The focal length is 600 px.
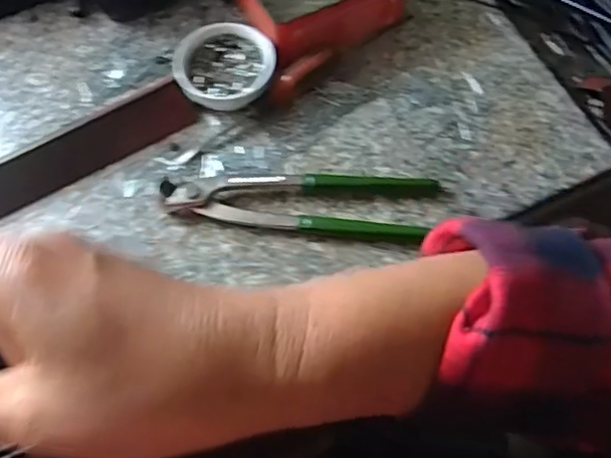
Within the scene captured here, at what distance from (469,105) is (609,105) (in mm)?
111

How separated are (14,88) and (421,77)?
334mm

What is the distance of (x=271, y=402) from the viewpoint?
7.03 inches

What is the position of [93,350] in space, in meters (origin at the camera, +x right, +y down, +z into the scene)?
(-0.057, 0.033, 0.163)

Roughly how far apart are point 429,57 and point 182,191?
23.0cm

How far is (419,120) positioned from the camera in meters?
0.469

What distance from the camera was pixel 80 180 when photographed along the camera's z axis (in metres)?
0.456

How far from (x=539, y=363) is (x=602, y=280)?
0.036 meters

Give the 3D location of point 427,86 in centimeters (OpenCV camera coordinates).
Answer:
(9.7, -11.3, 47.9)

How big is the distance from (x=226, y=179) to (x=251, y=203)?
0.083ft

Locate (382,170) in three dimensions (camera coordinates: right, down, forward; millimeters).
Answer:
(57, -44, 447)

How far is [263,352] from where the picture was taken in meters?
0.177

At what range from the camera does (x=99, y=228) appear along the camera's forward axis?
0.438m

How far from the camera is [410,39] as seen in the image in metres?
0.508

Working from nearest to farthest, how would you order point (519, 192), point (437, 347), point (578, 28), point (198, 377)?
point (198, 377) → point (437, 347) → point (519, 192) → point (578, 28)

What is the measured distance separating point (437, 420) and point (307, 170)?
238mm

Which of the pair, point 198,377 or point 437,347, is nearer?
point 198,377

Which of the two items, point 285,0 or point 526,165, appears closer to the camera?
point 526,165

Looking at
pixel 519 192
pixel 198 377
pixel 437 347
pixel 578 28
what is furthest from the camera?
pixel 578 28

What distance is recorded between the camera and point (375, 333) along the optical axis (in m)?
0.186

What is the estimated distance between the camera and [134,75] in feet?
1.624

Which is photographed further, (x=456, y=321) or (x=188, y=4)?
(x=188, y=4)

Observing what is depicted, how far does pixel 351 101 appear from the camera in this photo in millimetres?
480
